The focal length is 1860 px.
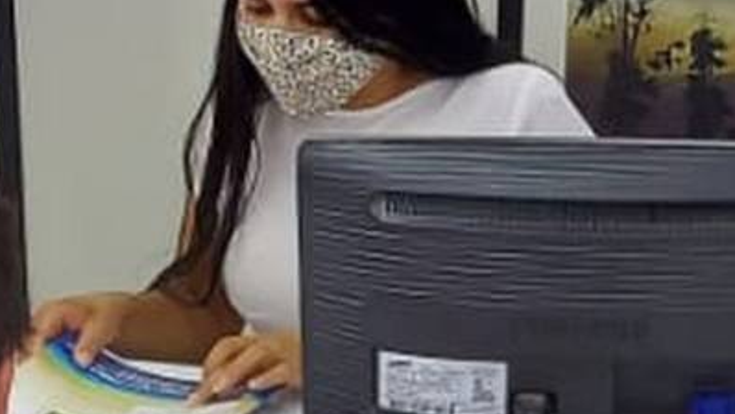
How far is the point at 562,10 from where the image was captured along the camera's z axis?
9.21 feet

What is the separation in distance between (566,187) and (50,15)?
1.85 metres

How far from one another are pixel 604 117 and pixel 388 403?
4.81 feet

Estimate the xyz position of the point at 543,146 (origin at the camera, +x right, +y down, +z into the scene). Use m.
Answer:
(0.13, -0.04, 1.38)

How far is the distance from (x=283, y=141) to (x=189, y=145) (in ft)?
0.48

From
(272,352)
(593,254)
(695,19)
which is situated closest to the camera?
(593,254)

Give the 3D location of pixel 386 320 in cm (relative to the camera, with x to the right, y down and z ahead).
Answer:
(1, 9, 141)

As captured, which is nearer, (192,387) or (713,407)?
(713,407)

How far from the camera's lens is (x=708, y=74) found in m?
2.76

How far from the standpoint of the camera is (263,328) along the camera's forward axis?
7.07 ft

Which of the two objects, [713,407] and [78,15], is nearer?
[713,407]

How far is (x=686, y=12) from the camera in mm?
2753

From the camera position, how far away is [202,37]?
118 inches

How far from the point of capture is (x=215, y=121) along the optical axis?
2.22m

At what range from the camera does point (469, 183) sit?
1.37m

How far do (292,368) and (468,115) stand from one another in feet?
1.55

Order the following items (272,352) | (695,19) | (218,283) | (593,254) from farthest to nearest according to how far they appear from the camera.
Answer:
(695,19) → (218,283) → (272,352) → (593,254)

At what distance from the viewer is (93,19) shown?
3037mm

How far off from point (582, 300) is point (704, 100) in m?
1.46

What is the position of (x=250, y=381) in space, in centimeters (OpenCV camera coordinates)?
(-11, 17, 181)

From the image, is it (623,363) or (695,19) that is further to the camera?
(695,19)

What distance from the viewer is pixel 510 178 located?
137 cm

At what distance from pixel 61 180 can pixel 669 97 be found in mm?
1028
